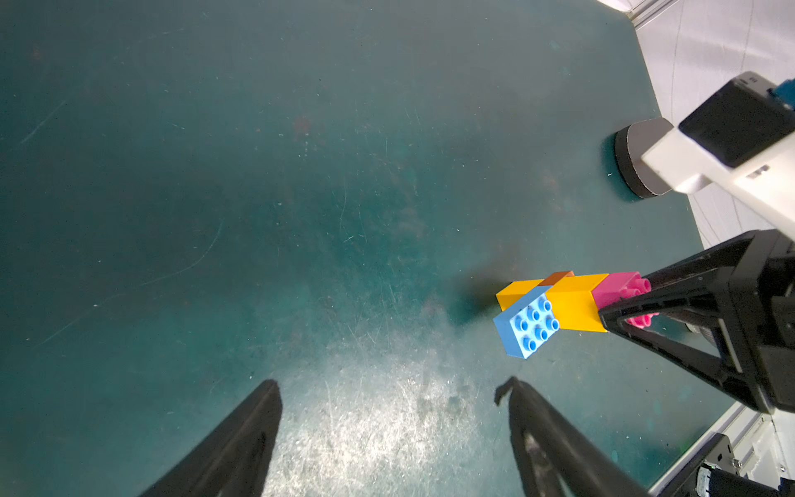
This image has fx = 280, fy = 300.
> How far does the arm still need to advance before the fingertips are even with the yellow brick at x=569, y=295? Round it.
Around 11 cm to go.
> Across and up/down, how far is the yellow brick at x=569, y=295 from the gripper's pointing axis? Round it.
Go 14 cm right and 4 cm down.
